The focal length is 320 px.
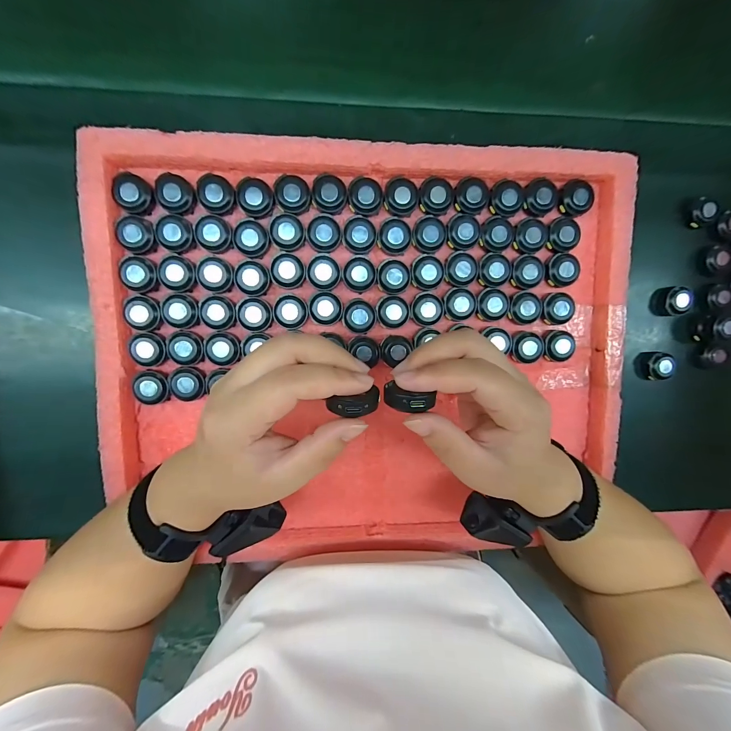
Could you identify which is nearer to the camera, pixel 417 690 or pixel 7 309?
pixel 417 690

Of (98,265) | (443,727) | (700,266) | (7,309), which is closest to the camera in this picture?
(443,727)

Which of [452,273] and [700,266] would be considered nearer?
[452,273]

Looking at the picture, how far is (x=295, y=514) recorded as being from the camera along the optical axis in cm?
30.7

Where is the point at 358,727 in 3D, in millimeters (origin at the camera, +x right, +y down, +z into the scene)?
(-4, 192, 172)

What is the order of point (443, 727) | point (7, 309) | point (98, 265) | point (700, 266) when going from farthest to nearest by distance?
point (700, 266) > point (7, 309) > point (98, 265) > point (443, 727)

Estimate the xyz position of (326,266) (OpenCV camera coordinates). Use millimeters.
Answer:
(-33, -84, 276)

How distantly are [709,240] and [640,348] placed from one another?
4.98 inches

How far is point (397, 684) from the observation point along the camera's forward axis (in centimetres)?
18.9

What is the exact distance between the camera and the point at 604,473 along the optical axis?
12.32 inches

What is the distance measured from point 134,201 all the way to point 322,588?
330 mm

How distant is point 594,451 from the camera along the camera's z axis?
12.51 inches

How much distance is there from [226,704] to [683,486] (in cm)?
56.7

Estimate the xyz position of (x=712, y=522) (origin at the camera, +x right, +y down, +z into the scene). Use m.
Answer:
(0.585, 0.265, 0.548)

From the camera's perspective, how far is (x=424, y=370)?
17.2cm

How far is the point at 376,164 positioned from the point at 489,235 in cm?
11.3

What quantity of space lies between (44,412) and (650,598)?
0.561 metres

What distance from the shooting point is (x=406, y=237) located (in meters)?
0.278

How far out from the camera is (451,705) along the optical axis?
0.183m

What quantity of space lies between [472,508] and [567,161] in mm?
301

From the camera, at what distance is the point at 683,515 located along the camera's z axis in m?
0.589

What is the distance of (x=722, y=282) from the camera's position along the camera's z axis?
1.084 feet

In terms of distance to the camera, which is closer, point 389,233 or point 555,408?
point 389,233
